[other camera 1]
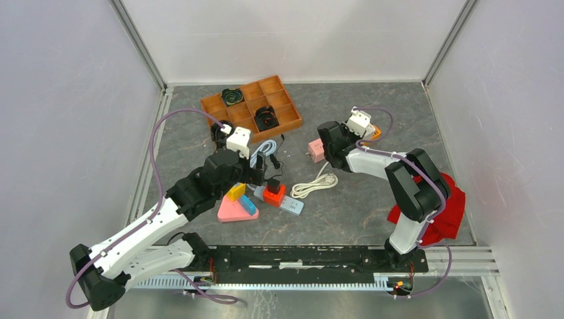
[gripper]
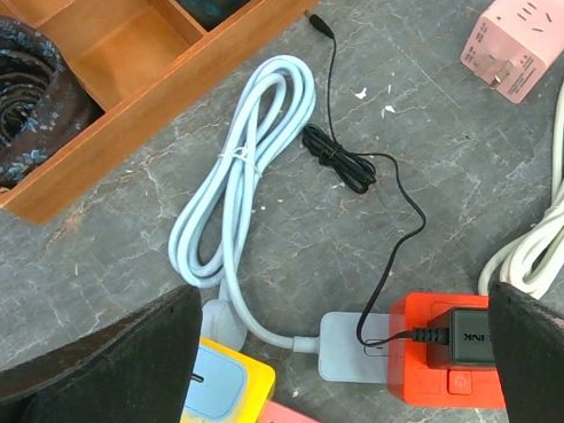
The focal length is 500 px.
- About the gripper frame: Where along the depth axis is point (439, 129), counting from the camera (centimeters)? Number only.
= 37
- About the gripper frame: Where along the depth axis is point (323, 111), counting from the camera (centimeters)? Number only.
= 38
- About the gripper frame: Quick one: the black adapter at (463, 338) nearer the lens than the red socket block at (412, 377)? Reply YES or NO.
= YES
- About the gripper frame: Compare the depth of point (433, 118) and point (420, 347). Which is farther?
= point (433, 118)
